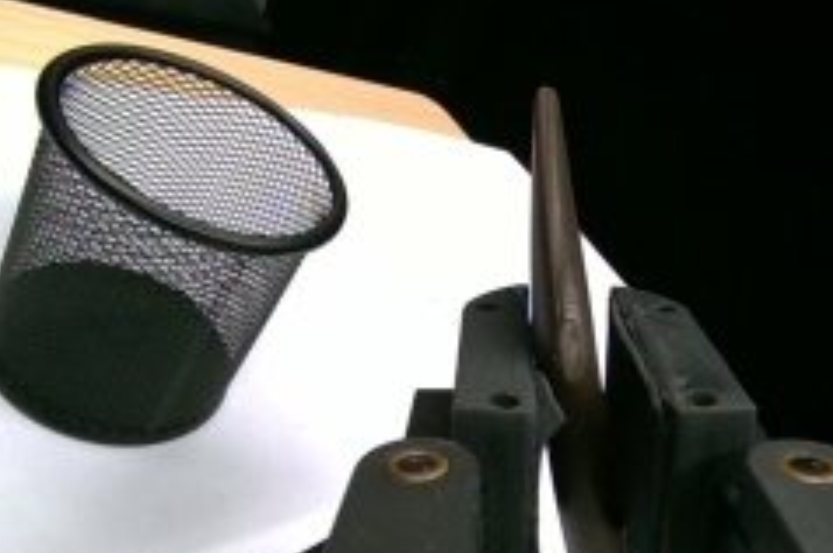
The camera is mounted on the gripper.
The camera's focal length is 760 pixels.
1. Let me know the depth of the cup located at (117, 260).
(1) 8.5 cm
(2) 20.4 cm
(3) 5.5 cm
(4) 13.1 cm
2
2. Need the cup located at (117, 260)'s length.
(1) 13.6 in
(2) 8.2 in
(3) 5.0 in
3
